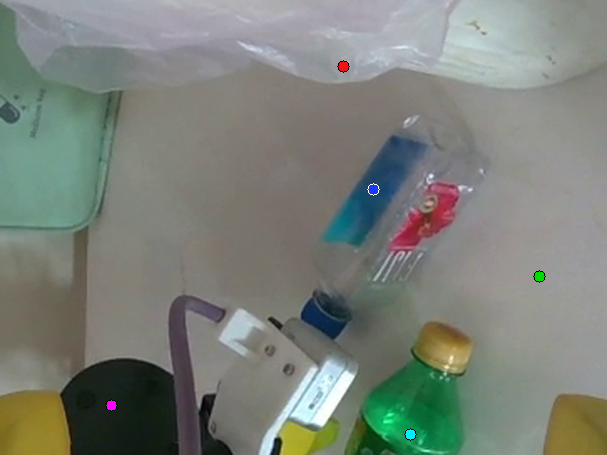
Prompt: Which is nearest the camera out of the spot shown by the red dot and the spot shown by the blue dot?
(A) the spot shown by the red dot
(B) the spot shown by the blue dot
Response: A

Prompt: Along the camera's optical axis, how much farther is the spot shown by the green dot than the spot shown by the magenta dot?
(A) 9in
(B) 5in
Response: B

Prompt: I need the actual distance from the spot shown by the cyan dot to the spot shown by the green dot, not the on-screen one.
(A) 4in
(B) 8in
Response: A

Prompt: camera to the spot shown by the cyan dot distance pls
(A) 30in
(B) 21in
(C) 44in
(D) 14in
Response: D

